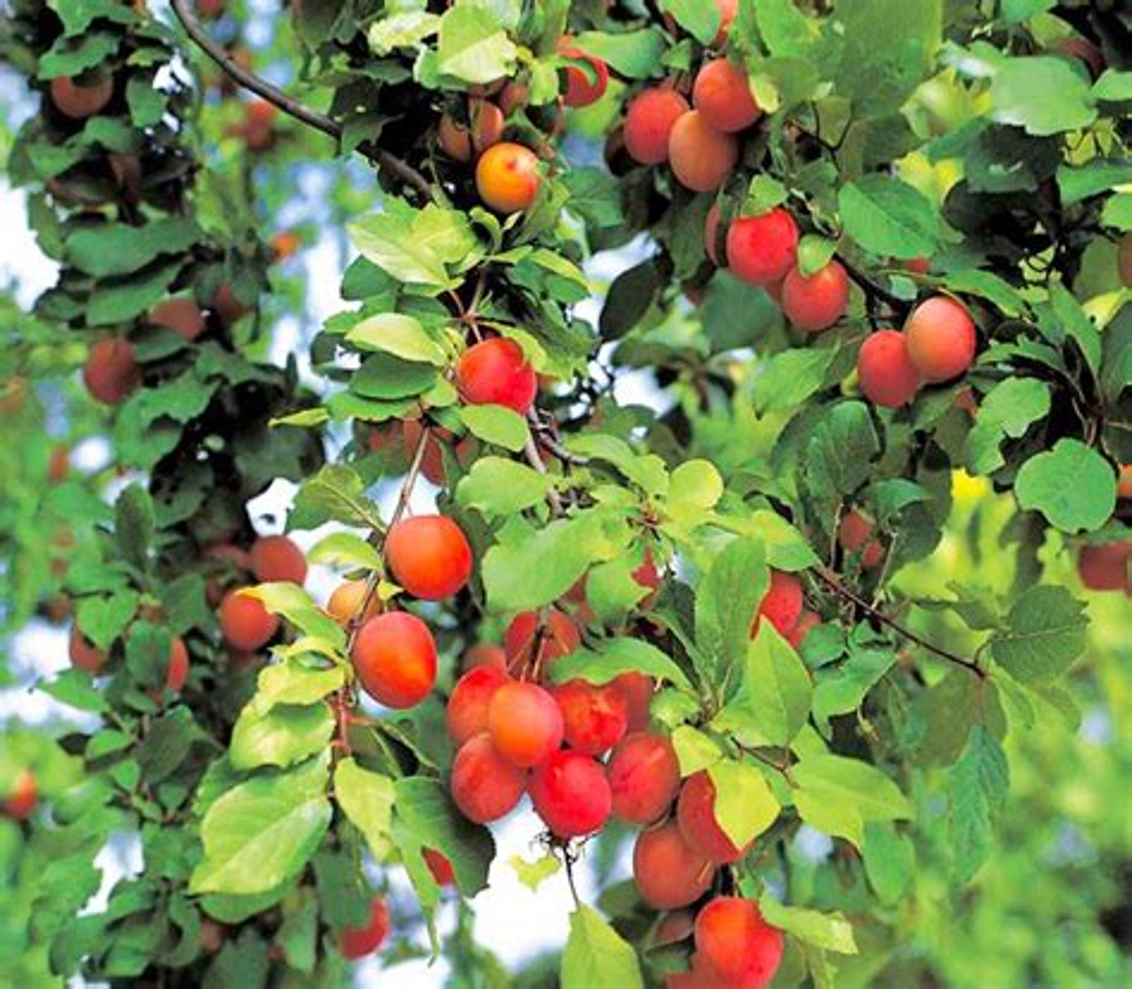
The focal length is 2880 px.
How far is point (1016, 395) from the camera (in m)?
1.025
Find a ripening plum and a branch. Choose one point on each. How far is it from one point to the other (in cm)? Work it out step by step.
Ripening plum: pixel (395, 660), depth ≈ 91.5 cm
Branch: pixel (896, 624), depth ≈ 104.6 cm
Difference in the image plane ≈ 17.5 cm
Depth difference = 104.6 - 91.5 = 13.1 cm
Straight-line distance = sqrt(difference in the image plane^2 + depth difference^2) = sqrt(17.5^2 + 13.1^2) = 21.9 cm
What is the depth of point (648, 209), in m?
1.234
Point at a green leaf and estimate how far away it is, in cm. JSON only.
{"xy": [975, 801], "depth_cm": 104.2}
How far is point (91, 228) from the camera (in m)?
1.375
